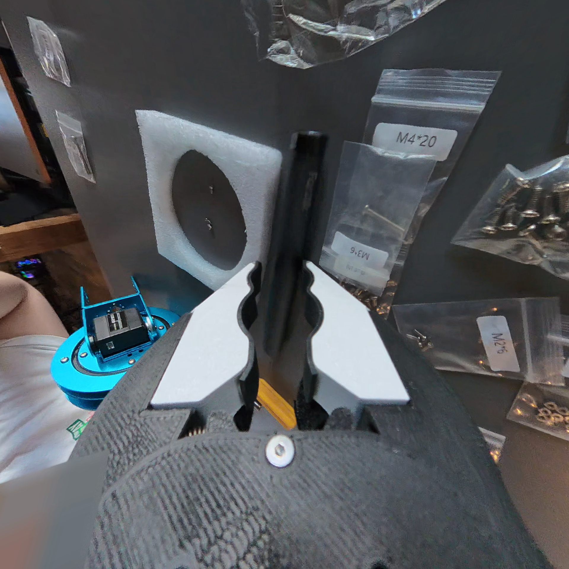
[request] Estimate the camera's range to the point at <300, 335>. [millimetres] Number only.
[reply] 185
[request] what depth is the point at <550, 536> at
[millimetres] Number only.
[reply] 134
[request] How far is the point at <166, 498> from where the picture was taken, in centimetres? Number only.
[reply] 4.4
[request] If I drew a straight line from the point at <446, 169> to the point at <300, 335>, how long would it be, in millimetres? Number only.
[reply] 135
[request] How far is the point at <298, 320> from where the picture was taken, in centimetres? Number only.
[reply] 17.9
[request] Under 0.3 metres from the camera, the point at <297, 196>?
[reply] Yes.
